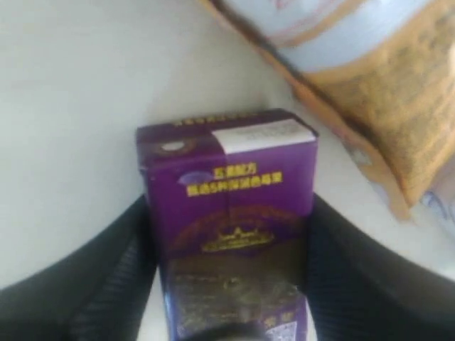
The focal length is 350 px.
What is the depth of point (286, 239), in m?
0.107
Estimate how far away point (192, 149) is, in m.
0.093
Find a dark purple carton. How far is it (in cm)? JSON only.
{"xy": [228, 206], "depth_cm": 9.7}
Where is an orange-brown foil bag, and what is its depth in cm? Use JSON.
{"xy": [384, 92], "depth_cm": 8.2}
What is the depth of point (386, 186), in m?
0.116
